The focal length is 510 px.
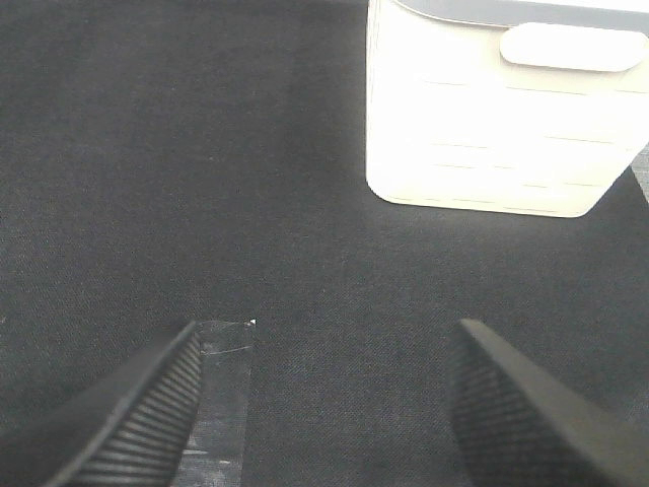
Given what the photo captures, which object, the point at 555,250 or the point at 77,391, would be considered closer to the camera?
the point at 77,391

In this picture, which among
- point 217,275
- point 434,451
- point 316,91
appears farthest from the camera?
point 316,91

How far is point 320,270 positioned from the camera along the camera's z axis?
0.437 meters

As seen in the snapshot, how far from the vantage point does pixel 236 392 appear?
366mm

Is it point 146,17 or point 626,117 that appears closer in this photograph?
point 626,117

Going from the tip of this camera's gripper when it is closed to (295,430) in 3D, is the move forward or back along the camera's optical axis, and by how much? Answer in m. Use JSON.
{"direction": "forward", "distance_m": 0.232}

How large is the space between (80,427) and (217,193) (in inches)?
16.56

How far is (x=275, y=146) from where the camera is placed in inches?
20.90

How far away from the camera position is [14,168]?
1.593 ft

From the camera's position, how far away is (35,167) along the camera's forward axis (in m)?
0.488

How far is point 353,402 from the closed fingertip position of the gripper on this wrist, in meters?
0.265

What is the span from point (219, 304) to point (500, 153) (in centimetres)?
26.0

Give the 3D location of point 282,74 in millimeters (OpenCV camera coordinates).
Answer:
(-51, -182, 611)

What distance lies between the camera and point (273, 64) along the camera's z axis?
623mm

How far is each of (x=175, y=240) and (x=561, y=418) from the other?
404 millimetres

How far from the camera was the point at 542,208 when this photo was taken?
0.477 m

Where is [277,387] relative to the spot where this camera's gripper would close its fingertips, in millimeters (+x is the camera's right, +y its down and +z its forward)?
(-35, 86, 250)

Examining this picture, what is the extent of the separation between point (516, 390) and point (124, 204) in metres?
0.440

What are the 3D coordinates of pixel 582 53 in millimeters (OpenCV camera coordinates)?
(163, -109, 324)

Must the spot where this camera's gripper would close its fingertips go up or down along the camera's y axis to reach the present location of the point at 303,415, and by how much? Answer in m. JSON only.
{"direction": "down", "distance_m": 0.102}

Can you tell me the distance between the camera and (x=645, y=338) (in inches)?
16.36

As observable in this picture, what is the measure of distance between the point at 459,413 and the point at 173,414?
0.198ft

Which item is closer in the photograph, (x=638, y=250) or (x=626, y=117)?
(x=626, y=117)

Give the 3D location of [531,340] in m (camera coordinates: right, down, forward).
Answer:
(0.165, 0.091, 0.408)

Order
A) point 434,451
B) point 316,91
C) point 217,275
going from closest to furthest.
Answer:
point 434,451 < point 217,275 < point 316,91

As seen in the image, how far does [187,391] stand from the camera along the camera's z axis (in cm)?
10.6

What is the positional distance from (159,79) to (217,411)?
1.292 feet
